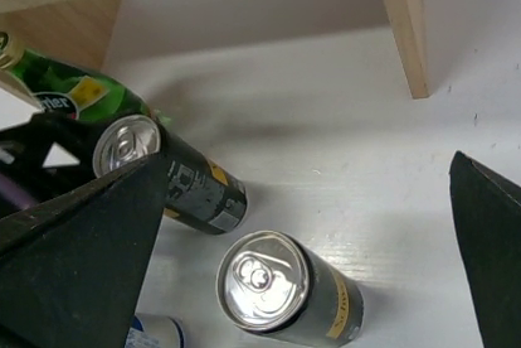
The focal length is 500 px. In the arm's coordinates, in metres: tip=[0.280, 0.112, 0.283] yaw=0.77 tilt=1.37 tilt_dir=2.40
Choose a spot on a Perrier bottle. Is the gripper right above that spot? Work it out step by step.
Perrier bottle: at (91, 96)
Spot straight below the gripper: (431, 288)
Error right in the image ≈ -0.215 m
Error up in the image ≈ 0.123 m
Image right, in the arm's axes = (cos(yaw), sin(yaw)) = (cos(0.77), sin(0.77)) = (0.718, 0.696)
Image up, in the arm's axes = (-sin(yaw), cos(yaw)) = (-0.696, 0.718)
Move = error right × image right + error up × image up = -0.215 × (0.718, 0.696) + 0.123 × (-0.696, 0.718) = (-0.240, -0.061) m
Goal = tip + move = (0.280, 0.112) + (-0.240, -0.061) = (0.040, 0.051) m
Distance to move = √((-0.240)² + (-0.061)²) = 0.248 m
Lined up (within 0.02 m)? 0.248 ≥ 0.02, so no
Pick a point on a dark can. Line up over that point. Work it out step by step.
Dark can: at (205, 197)
Spot straight below the gripper: (431, 288)
Error right in the image ≈ -0.157 m
Error up in the image ≈ 0.063 m
Image right, in the arm's axes = (cos(yaw), sin(yaw)) = (cos(0.77), sin(0.77)) = (0.718, 0.696)
Image up, in the arm's axes = (-sin(yaw), cos(yaw)) = (-0.696, 0.718)
Move = error right × image right + error up × image up = -0.157 × (0.718, 0.696) + 0.063 × (-0.696, 0.718) = (-0.157, -0.064) m
Goal = tip + move = (0.280, 0.112) + (-0.157, -0.064) = (0.123, 0.048) m
Distance to move = √((-0.157)² + (-0.064)²) = 0.170 m
Lined up already (within 0.02 m)? 0.170 ≥ 0.02, so no
